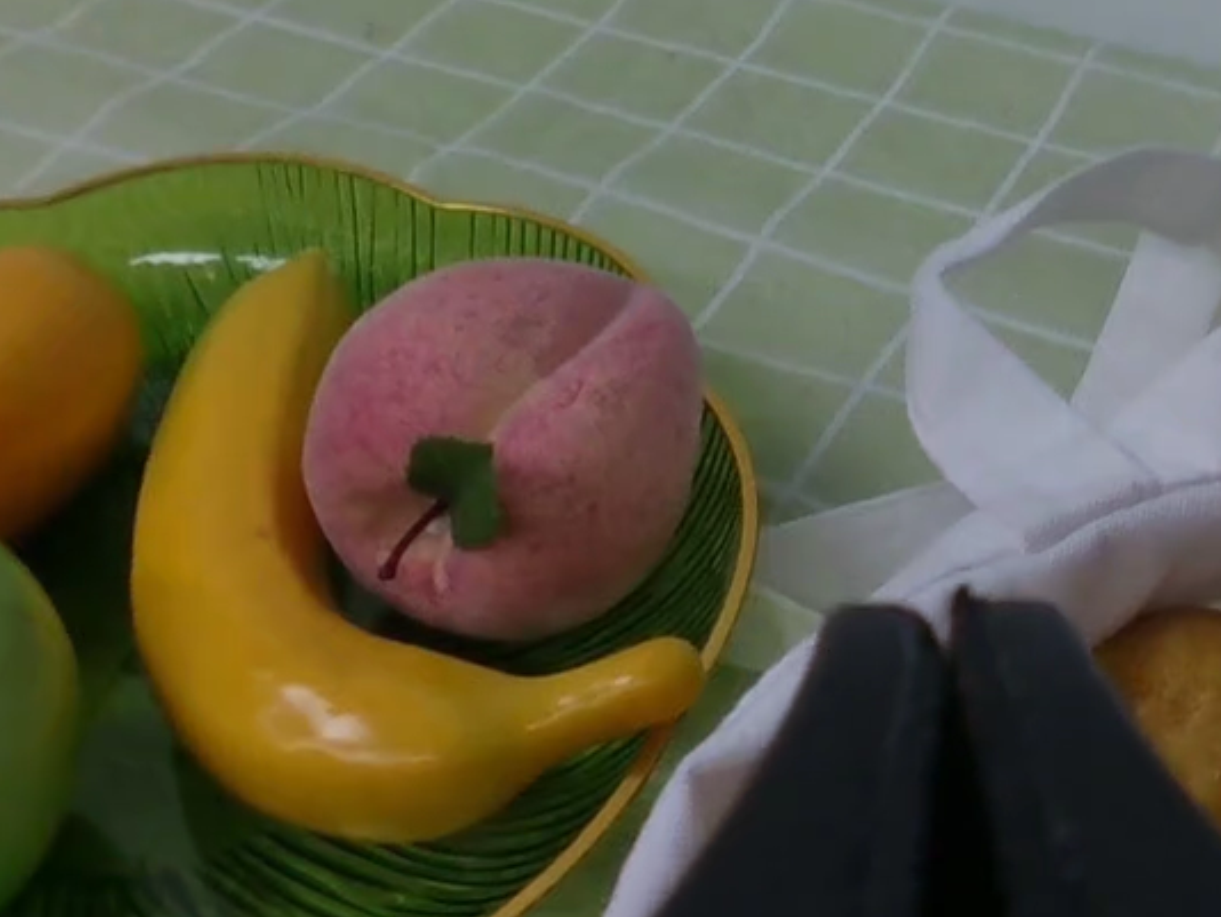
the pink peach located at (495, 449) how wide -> 2.9 inches.
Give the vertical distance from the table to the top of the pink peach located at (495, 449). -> 3.2 inches.
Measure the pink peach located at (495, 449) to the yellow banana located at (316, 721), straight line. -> 2.2 inches.
